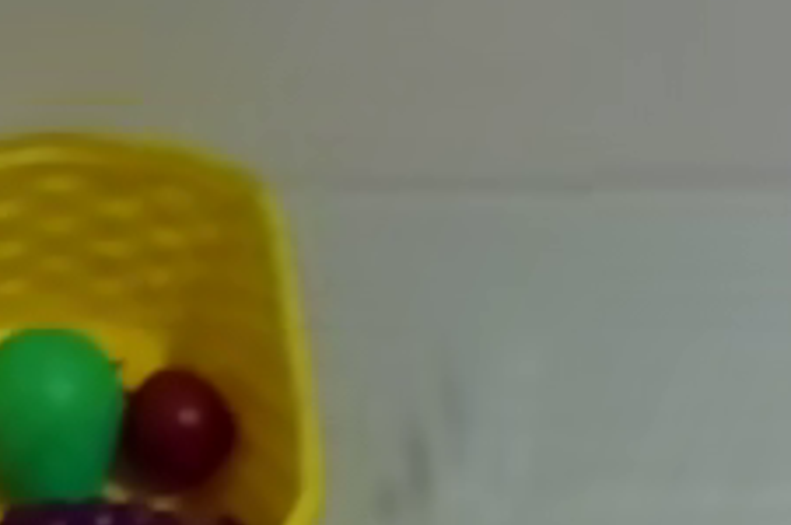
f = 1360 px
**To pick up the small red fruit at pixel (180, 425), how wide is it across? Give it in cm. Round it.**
5 cm

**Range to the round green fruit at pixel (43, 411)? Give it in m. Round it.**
0.55 m

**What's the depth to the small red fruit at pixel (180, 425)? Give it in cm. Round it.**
58 cm

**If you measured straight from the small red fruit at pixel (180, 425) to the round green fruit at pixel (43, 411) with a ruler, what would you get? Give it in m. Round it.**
0.06 m

